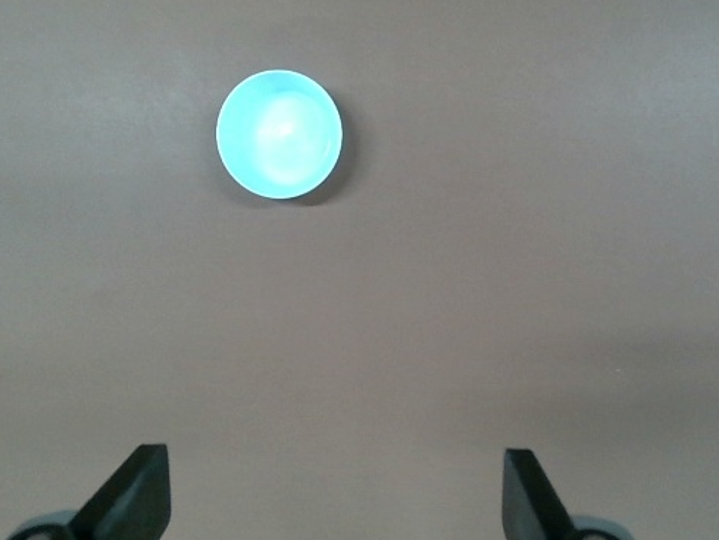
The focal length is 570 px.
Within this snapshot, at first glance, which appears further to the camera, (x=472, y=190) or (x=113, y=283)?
(x=113, y=283)

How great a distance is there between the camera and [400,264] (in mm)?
582

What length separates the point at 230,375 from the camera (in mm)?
612

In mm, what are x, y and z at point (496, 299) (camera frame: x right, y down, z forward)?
(140, 30, 579)

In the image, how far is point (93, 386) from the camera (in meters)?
0.625

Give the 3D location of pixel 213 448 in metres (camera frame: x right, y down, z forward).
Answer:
(-0.157, 0.192, 0.624)

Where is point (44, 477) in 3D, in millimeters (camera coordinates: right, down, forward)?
(-348, 230, 644)

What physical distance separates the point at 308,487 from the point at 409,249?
0.920ft

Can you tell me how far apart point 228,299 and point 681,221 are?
18.42 inches

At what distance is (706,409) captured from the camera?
1.892 feet

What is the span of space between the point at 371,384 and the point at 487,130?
0.940 feet

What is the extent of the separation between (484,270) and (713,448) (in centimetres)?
30.5

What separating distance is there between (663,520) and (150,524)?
622mm

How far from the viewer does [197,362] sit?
61.3 cm

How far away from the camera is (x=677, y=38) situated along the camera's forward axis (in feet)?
1.748

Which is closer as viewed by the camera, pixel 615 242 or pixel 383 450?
pixel 615 242

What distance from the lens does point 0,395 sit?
634mm

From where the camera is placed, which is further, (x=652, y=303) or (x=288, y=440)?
(x=288, y=440)

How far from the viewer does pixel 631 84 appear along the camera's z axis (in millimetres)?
542

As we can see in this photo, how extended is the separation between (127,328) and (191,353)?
74mm

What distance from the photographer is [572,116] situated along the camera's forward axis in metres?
0.550
